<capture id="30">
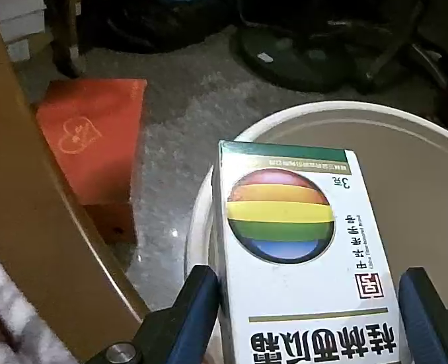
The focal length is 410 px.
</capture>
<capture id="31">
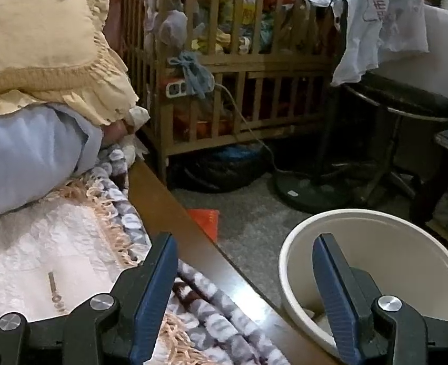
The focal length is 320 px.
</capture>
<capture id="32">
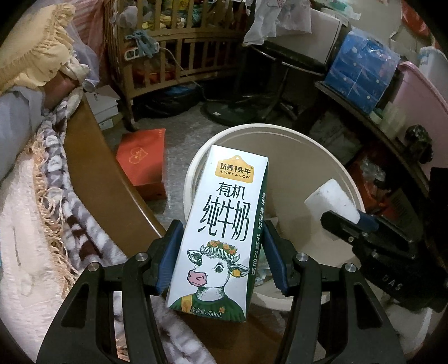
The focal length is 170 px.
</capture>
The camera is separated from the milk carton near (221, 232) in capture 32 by 0.098 metres.
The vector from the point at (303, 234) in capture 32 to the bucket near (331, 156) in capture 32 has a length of 0.186 metres.
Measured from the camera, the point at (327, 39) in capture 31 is 1.231 metres away.
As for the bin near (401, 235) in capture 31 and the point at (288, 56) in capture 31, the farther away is the point at (288, 56) in capture 31.
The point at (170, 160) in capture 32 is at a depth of 0.789 metres.
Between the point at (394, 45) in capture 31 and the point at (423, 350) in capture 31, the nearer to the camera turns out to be the point at (423, 350) in capture 31.
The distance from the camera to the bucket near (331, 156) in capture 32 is 0.252 metres.
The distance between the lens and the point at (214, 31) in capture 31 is 0.986 metres.
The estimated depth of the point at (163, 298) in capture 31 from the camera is 0.103 metres.
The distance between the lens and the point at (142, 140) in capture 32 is 0.685 metres.
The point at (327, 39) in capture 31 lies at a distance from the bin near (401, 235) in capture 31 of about 1.052 metres.
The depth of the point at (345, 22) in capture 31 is 0.898 metres.
